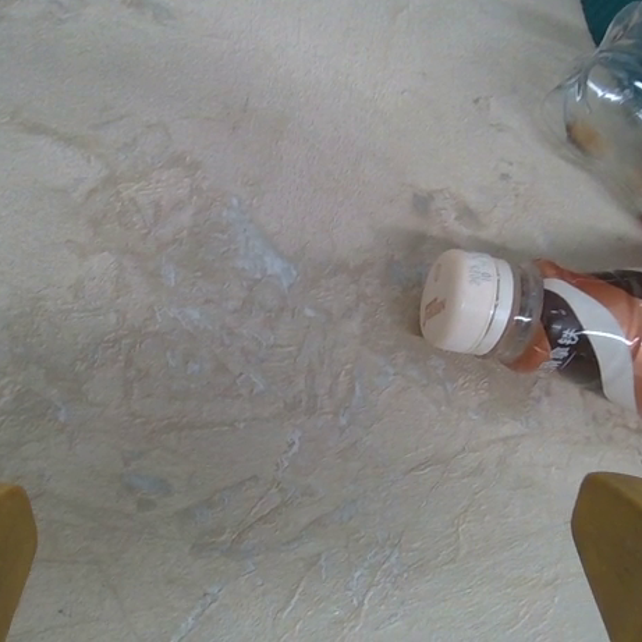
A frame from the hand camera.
Checking alignment with the brown bottle seen at <606, 341>: does the arm go left or right?

right

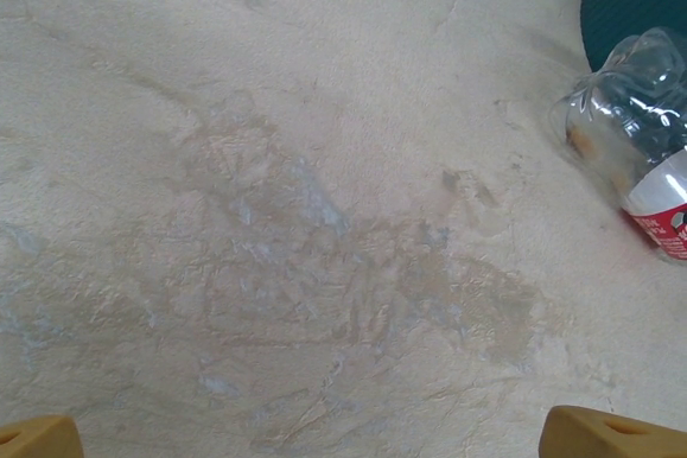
Checking alignment with the bottle seen at <640, 137>: does the arm go left or right?

right

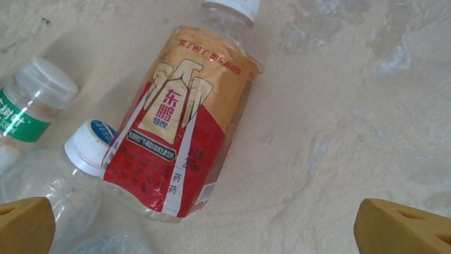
Checking alignment with the green-label bottle seen at <18, 109>: does the arm go left or right?

left

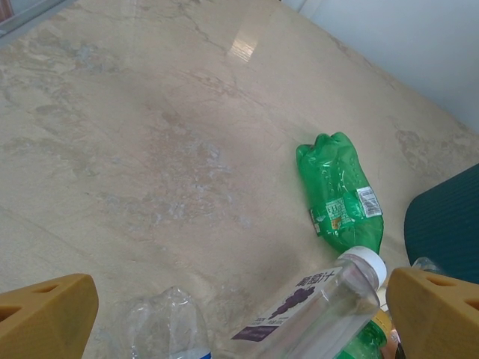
Checking alignment with the green bottle seen at <340, 194>: does the arm go left or right?

right

